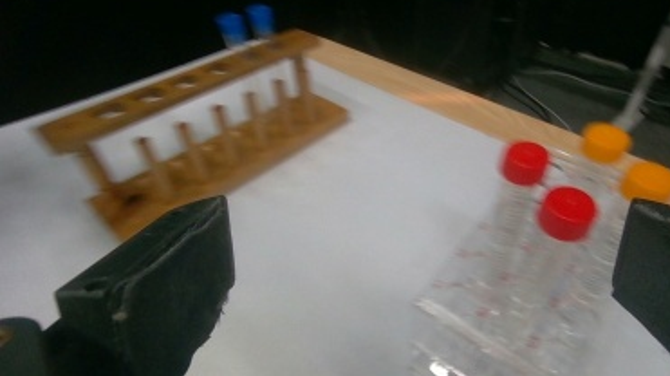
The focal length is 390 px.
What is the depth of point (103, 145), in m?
0.400
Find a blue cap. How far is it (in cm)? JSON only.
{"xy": [230, 22], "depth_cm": 32.0}
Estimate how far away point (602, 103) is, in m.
1.671
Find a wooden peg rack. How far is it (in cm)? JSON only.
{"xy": [224, 159], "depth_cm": 35.2}
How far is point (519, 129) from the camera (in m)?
0.451
